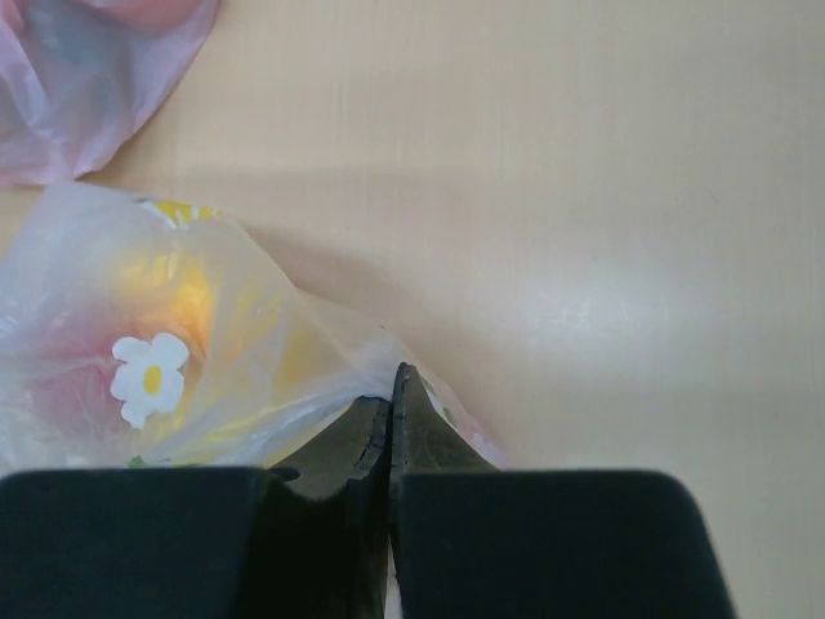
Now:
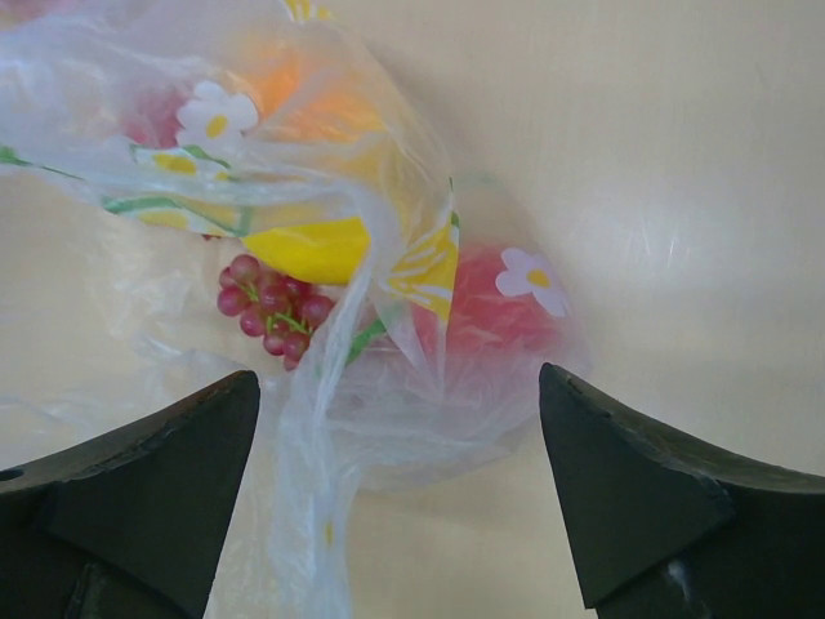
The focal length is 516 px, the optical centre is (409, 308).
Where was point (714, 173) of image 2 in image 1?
[683, 270]
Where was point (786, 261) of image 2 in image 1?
[764, 341]
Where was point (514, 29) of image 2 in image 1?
[481, 160]
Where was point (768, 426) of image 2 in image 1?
[786, 501]
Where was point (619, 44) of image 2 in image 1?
[577, 166]
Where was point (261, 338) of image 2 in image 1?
hidden
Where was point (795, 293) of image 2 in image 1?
[779, 370]
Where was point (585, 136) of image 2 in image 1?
[562, 248]
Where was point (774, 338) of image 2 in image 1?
[770, 415]
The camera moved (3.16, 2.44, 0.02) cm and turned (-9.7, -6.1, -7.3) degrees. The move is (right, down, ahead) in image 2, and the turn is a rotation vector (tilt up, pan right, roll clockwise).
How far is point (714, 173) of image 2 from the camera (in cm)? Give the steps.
In image 1: (683, 270)
Lens distortion: small
Without the rotation = (683, 270) rotated by (9.7, 6.1, 7.3) degrees = (774, 217)
Shift in x = 774 - 714 = 60 px
Pixels from centre = 774 - 409 = 365 px
Depth = (focal length · move right - pixels from centre · move ahead) / shift = (516 · 3.16 - 365 · 0.02) / 60 = (1630.56 - 7.3) / 60 = 1623.26 / 60 = 27.1 cm
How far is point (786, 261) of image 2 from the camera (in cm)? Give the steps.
In image 1: (764, 341)
Lens distortion: small
Without the rotation = (764, 341) rotated by (9.7, 6.1, 7.3) degrees = (848, 305)
Shift in x = 848 - 786 = 62 px
Pixels from centre = 848 - 409 = 439 px
Depth = (focal length · move right - pixels from centre · move ahead) / shift = (516 · 3.16 - 439 · 0.02) / 62 = (1630.56 - 8.78) / 62 = 1621.78 / 62 = 26.2 cm
